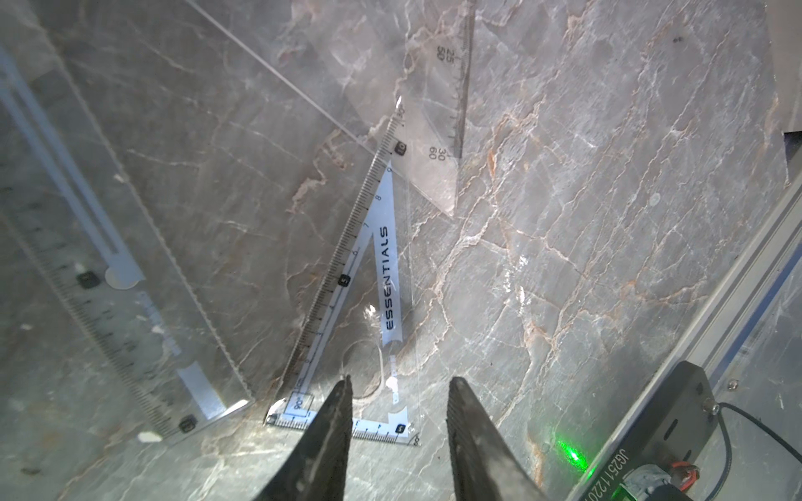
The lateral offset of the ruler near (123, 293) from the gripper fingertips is 7.8 centimeters to the left.
